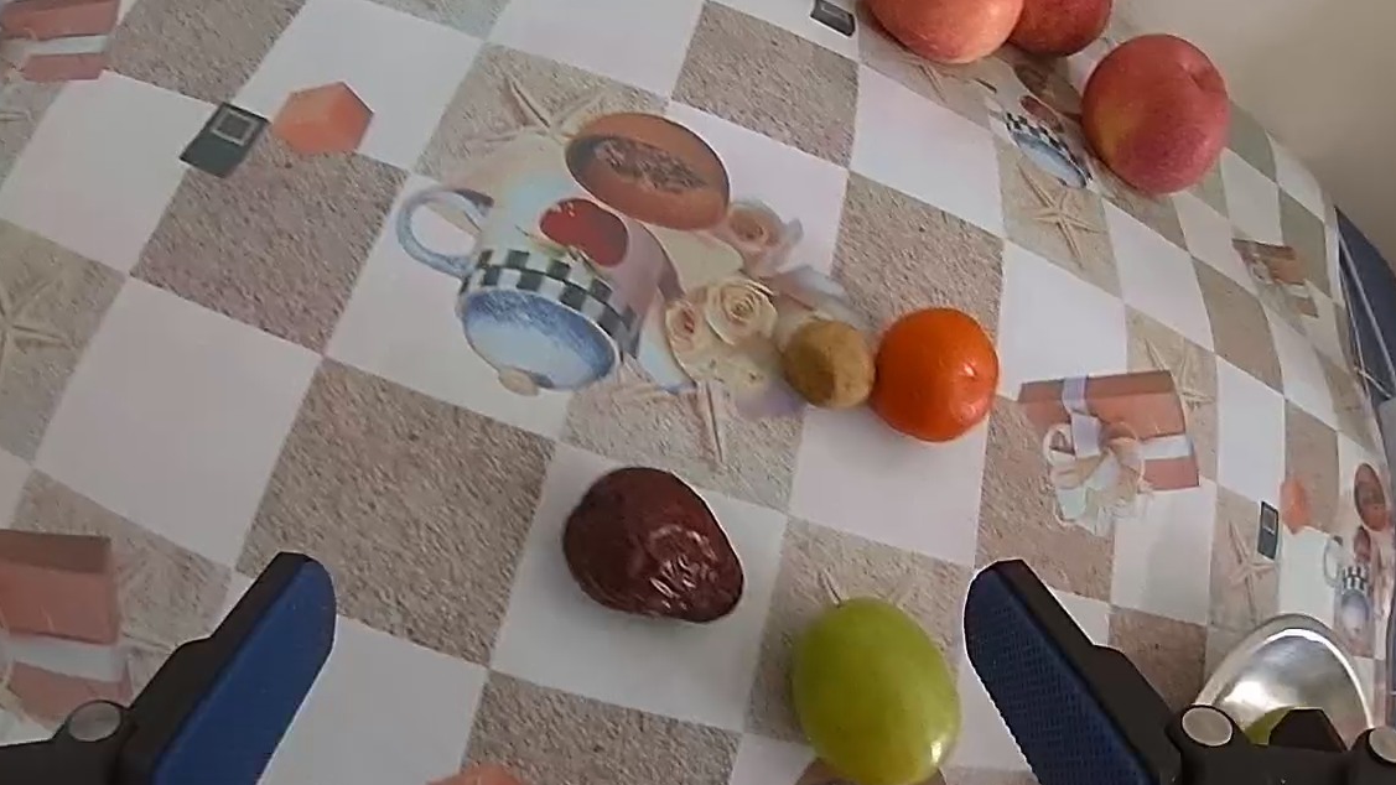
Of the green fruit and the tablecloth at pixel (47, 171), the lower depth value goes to the green fruit.
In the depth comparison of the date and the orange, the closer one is the date.
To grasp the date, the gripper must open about 4.1 cm.
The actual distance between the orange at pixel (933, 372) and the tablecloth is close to 27.1 cm.
